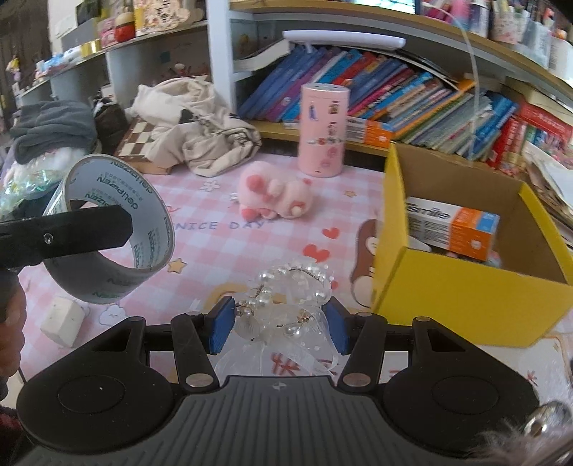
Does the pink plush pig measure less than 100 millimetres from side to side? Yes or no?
Yes.
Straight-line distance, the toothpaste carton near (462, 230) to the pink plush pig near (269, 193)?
251 millimetres.
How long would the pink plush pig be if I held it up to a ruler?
100 millimetres.
